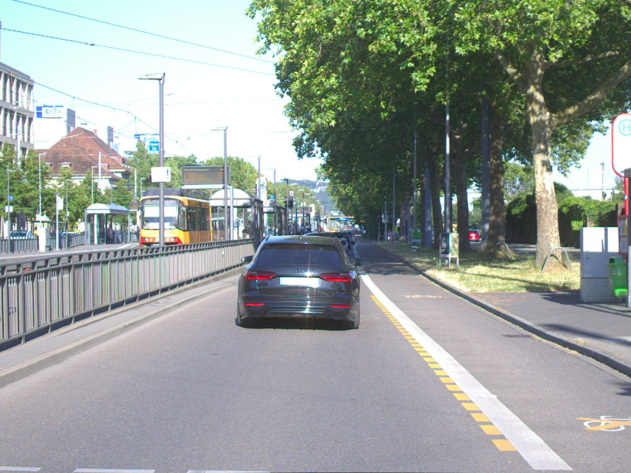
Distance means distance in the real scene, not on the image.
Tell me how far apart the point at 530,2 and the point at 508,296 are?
692 cm

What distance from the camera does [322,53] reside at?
35908 mm

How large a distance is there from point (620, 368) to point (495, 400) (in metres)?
3.66

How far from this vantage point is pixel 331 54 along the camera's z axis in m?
36.3

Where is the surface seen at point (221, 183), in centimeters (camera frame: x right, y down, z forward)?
(-322, -181, 4633)

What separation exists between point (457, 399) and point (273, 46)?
34.2m

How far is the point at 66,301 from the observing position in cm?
1753

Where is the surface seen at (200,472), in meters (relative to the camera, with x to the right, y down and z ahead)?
(-0.71, 1.45, 8.36)

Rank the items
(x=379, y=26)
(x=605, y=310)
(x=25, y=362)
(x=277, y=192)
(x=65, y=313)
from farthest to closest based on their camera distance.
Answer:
(x=277, y=192) > (x=379, y=26) > (x=605, y=310) > (x=65, y=313) > (x=25, y=362)

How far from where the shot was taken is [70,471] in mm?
8400

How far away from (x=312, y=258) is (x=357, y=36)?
57.8 feet

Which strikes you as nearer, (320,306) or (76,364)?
(76,364)

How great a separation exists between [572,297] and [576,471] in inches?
757

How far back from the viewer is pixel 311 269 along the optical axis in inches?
764

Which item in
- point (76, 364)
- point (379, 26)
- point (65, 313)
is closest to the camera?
point (76, 364)

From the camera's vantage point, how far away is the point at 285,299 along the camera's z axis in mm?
19557

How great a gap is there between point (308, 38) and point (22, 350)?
30.2 meters

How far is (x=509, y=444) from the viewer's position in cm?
972

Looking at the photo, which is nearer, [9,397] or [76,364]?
[9,397]

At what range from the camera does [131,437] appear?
382 inches

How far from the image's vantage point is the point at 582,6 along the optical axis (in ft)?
104

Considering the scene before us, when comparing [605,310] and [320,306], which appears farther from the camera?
[605,310]

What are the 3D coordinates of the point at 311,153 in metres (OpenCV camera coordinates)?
(-0.21, -4.09, 67.40)
